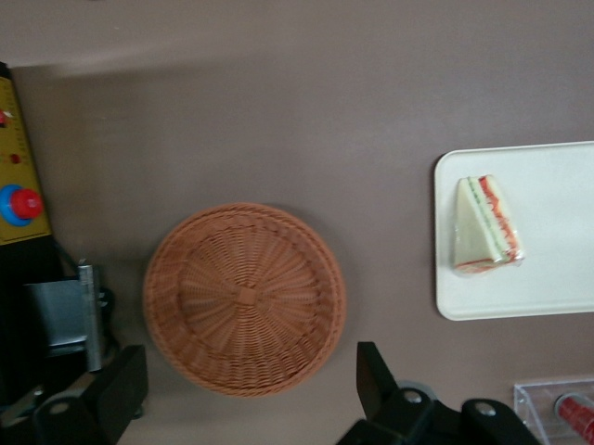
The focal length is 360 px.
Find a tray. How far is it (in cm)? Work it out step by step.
Pixel: (545, 181)
Endpoints: (513, 147), (516, 315)
Apparent size = √((516 − 513)² + (315 − 147)²) = 168 px
Actual size ≈ 26.8 cm
Depth = focal length × actual size / apparent size = 360 × 26.8 / 168 = 57.4 cm
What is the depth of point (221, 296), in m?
0.563
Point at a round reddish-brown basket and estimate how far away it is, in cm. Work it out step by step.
Pixel: (246, 300)
Endpoints: (174, 229), (316, 370)
Apparent size = √((316 − 174)² + (370 − 229)²) = 200 px
Actual size ≈ 29.2 cm
Depth = focal length × actual size / apparent size = 360 × 29.2 / 200 = 52.6 cm
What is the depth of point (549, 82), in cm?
52.9
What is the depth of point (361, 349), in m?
0.145
